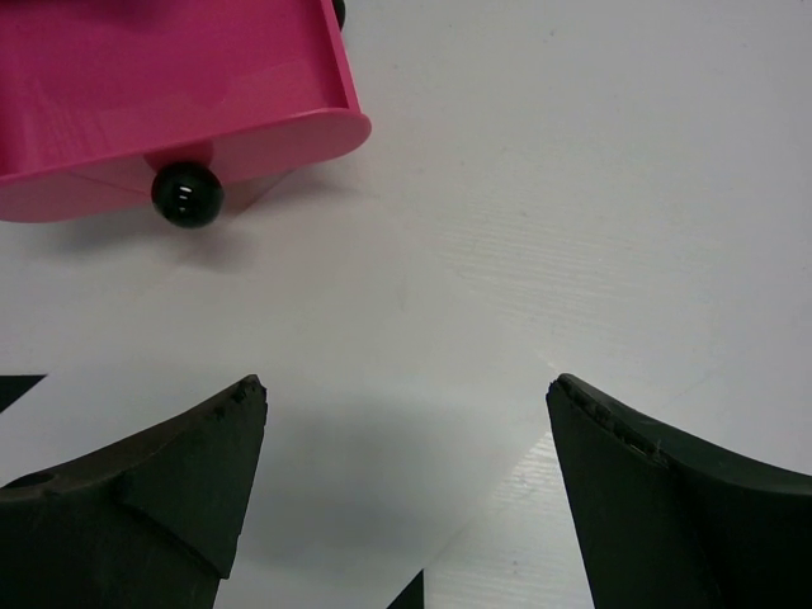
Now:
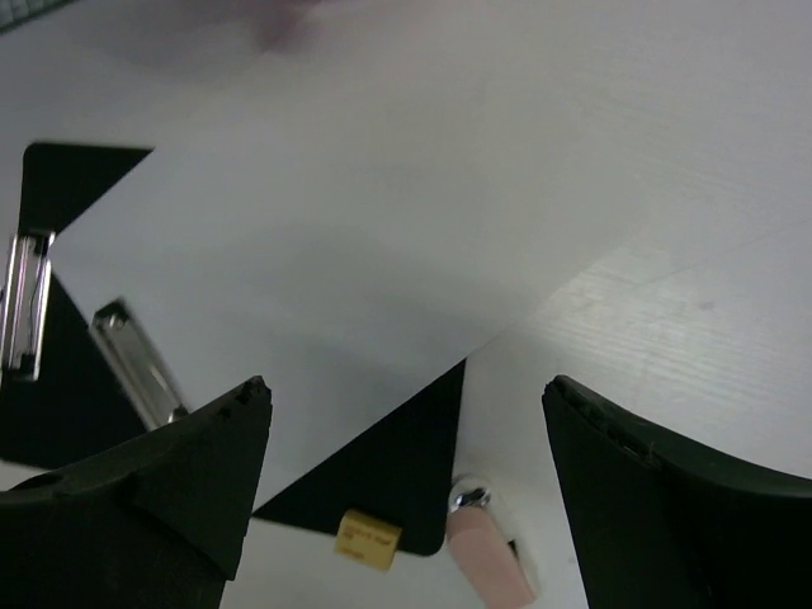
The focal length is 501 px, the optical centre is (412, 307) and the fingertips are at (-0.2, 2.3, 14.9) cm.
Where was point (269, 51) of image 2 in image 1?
[183, 266]
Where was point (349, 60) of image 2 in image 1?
[268, 274]
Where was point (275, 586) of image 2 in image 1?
out of view
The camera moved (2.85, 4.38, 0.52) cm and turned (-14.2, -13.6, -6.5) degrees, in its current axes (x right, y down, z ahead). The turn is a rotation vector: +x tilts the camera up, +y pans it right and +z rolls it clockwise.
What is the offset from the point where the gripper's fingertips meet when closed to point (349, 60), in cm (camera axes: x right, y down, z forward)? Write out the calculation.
Same point in image 1: (268, 274)
Lens distortion: small
Without the rotation = (268, 274) rotated by (14.2, 13.6, 6.5) degrees = (399, 138)
Disparity in y = 138 − 60 = 78 px
Pixels from centre = 138 − 307 = -169 px
Depth = (focal length × move down − pixels from centre × move ahead) ÷ disparity = (501 × 4.38 − (-169) × 0.52) ÷ 78 = (2194.38 − (-87.88)) ÷ 78 = 2282.26 ÷ 78 = 29.3 cm
Right of the camera ≈ -3.7 cm
Down from the camera ≈ -14.6 cm
From the fingertips = (right, down, depth) − fingertips = (-3.7, -14.6, 29.3) − (-0.2, 2.3, 14.9) = (-3.5, -16.9, 14.4) cm
Between the fingers? no
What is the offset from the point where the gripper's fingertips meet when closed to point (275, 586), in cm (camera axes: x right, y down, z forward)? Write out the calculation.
Same point in image 1: out of view, so can't triangulate
Depth ≈ 28.9 cm
Right of the camera ≈ -8.0 cm
Down from the camera ≈ 16.3 cm
From the fingertips = (right, down, depth) − fingertips = (-8.0, 16.3, 28.9) − (-0.2, 2.3, 14.9) = (-7.8, 14.0, 14.0) cm
Between the fingers? no
